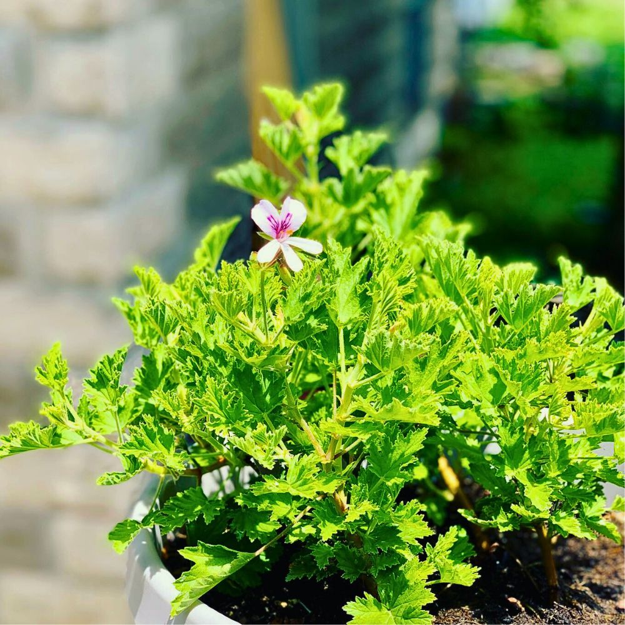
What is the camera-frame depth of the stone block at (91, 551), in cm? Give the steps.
Edges: (54, 555), (124, 555)
Physical size across the line of sight ~ 9.5 cm
Size in the image = 124 - 54 = 70 px
Focal length ~ 1640 px
Depth = focal length * physical size / size in the image = 1640 * 9.5 / 70 = 222.6 cm
